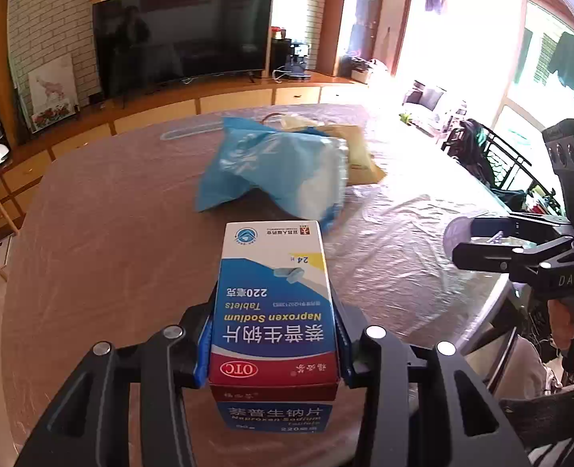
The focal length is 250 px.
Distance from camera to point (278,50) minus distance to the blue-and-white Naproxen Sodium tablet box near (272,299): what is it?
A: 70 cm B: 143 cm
B
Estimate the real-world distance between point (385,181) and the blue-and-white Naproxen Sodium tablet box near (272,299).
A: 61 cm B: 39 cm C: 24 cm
C
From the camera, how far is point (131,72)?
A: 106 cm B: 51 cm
A
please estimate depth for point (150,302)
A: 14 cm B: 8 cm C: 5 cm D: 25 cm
A
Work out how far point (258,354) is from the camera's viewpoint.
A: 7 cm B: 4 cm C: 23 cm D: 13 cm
A
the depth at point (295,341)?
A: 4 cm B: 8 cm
B
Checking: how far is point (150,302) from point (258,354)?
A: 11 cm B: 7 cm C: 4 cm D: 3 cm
A
